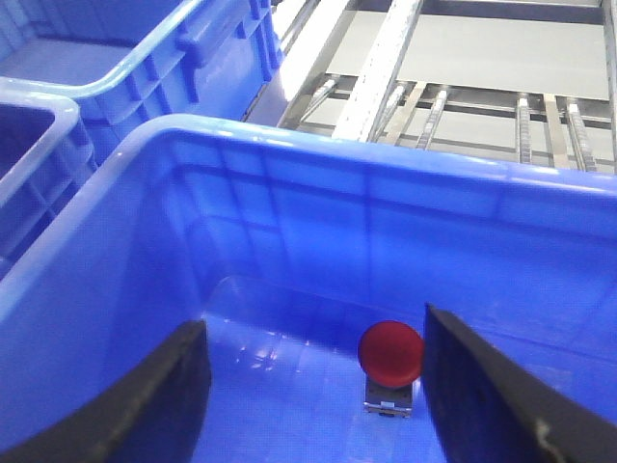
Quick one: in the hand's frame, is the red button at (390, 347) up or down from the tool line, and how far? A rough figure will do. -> 0.09 m down
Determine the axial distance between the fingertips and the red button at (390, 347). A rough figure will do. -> roughly 0.13 m
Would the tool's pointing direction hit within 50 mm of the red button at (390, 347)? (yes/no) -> no
